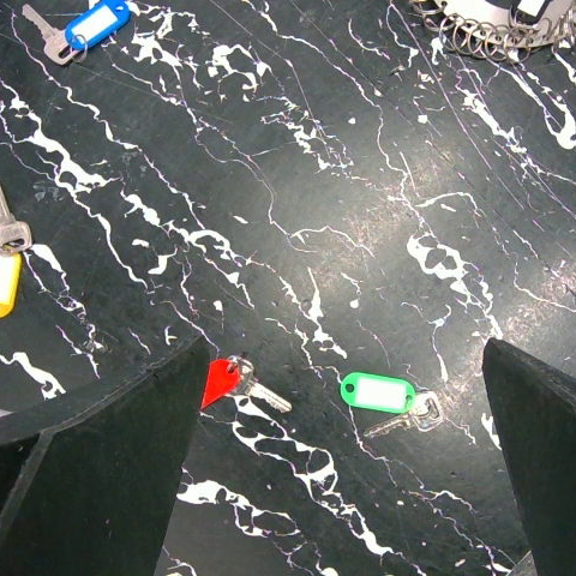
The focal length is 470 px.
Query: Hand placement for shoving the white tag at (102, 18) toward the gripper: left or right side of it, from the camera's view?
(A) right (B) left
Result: B
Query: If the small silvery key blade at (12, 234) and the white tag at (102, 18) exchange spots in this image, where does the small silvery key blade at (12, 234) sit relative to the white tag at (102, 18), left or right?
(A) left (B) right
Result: B
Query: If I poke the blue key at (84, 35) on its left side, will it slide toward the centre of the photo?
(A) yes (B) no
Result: A
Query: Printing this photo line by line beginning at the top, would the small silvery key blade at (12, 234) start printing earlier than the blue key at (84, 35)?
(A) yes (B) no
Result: B
